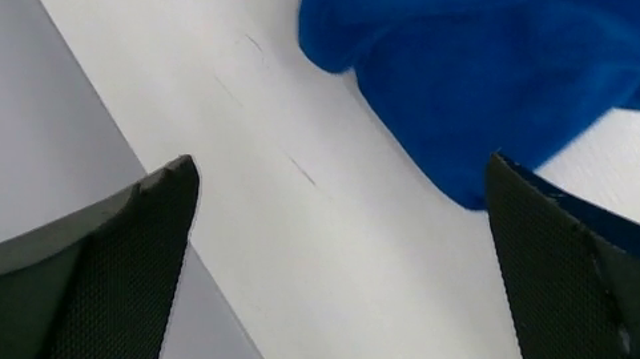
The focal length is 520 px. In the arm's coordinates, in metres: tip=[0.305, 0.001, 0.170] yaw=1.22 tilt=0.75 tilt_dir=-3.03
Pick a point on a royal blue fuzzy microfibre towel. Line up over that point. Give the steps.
Royal blue fuzzy microfibre towel: at (554, 5)
Going straight down, the gripper lands at: (449, 75)
Offset right in the image: about 0.052 m
Offset up in the image: about 0.039 m
Image right, in the arm's axes = (cos(yaw), sin(yaw)) = (cos(1.22), sin(1.22)) = (0.344, 0.939)
Image up, in the arm's axes = (-sin(yaw), cos(yaw)) = (-0.939, 0.344)
Move = offset right * image right + offset up * image up = 0.052 * (0.344, 0.939) + 0.039 * (-0.939, 0.344) = (-0.019, 0.062) m
Goal = tip + move = (0.305, 0.001) + (-0.019, 0.062) = (0.286, 0.063) m
Distance to move = sqrt((-0.019)^2 + 0.062^2) = 0.065 m
Lined up before the move (within 0.02 m)? 0.065 >= 0.02, so no
